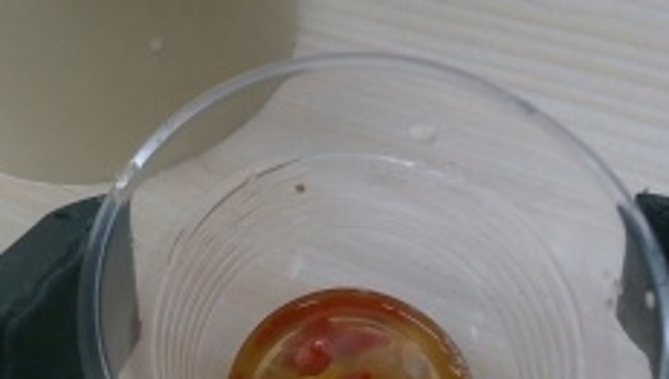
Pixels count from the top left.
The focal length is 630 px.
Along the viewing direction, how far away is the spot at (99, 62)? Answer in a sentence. The distance from the camera to the spot at (99, 62) is 0.147 meters.
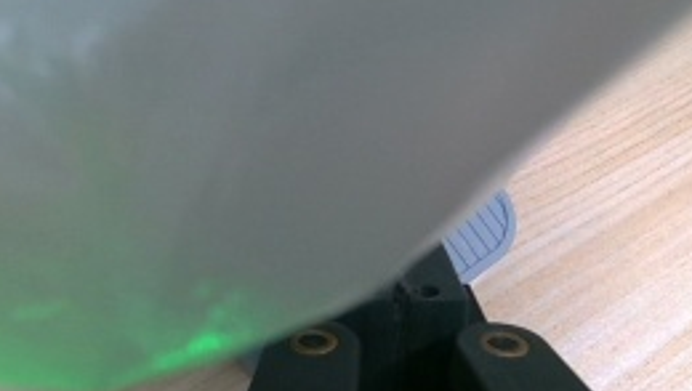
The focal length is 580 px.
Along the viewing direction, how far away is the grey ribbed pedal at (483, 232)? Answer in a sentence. The distance from the camera to the grey ribbed pedal at (483, 232) is 0.139 meters.
